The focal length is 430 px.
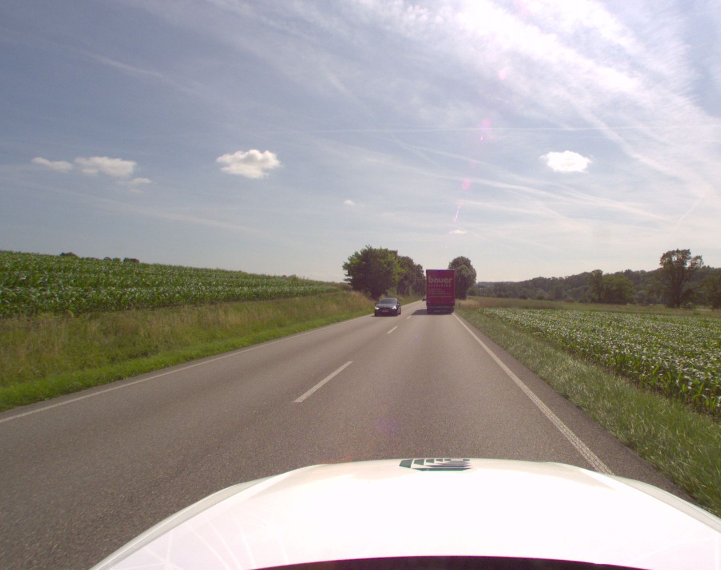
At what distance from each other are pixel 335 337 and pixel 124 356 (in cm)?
691

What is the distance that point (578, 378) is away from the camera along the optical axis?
6984 millimetres

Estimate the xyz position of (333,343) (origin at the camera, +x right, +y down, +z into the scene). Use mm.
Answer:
(-797, 1928, 14668)

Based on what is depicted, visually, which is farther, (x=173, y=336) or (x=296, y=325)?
(x=296, y=325)

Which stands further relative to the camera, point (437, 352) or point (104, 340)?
point (104, 340)

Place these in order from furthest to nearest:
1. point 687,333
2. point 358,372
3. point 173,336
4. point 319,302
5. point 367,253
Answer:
point 367,253 → point 319,302 → point 687,333 → point 173,336 → point 358,372

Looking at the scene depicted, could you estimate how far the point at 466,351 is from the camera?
1133 cm

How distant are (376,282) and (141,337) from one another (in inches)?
2077

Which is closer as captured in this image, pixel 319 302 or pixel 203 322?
pixel 203 322

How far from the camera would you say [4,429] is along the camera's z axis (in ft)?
19.2

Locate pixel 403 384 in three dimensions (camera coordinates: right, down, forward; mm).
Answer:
(784, 1701, 7405)

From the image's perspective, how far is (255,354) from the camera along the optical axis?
12.4 meters

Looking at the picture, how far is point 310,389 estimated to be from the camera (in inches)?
289

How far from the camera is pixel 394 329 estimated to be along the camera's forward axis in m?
20.4

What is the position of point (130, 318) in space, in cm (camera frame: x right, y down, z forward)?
(-750, 115, 1589)

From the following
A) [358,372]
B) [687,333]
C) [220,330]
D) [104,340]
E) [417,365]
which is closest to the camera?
[358,372]

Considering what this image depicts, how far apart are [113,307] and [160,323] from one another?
3268mm

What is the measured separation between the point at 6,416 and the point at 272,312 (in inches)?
748

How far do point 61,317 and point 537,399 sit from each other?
14.6 meters

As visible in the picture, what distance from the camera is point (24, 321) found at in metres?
13.3

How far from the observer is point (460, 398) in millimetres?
6143

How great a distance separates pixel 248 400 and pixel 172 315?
1269cm

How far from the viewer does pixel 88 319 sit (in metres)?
14.7
